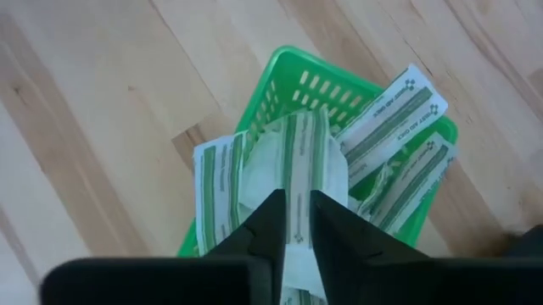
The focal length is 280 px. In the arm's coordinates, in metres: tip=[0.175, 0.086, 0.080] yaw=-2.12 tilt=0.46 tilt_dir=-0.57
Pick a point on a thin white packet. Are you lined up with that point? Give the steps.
Thin white packet: pixel (422, 170)
Where the gripper would land: (287, 191)
Offset right in the picture ~ 0.070 m
Offset up in the picture ~ 0.012 m
Picture right, in the arm's axes = (cos(yaw), sin(yaw)) = (cos(-2.12), sin(-2.12)) = (-0.522, -0.853)
Picture up, in the arm's axes = (-sin(yaw), cos(yaw)) = (0.853, -0.522)
Move = offset right * picture right + offset up * picture up = 0.070 * (-0.522, -0.853) + 0.012 * (0.853, -0.522) = (-0.026, -0.066) m
Goal = tip + move = (0.175, 0.086) + (-0.026, -0.066) = (0.149, 0.020) m
Length of the move = sqrt((-0.026)**2 + (-0.066)**2) = 0.071 m
Lined up (within 0.02 m)? 0.071 >= 0.02, so no
